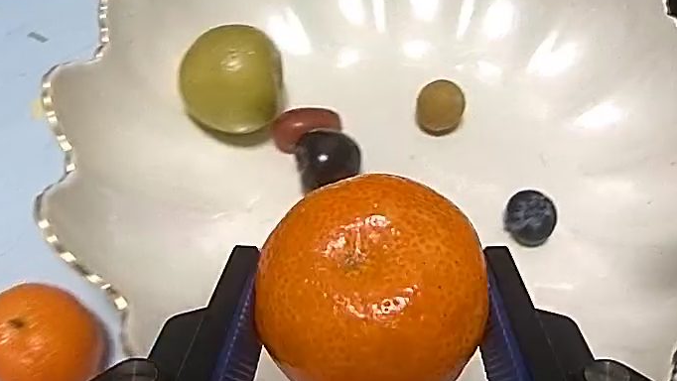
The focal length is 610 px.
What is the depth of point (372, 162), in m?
0.267
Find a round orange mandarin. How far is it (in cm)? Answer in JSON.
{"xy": [373, 290], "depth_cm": 9.4}
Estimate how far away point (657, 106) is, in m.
0.261
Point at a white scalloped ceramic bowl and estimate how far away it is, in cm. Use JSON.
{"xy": [575, 66], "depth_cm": 29.5}
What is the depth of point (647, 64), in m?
0.269
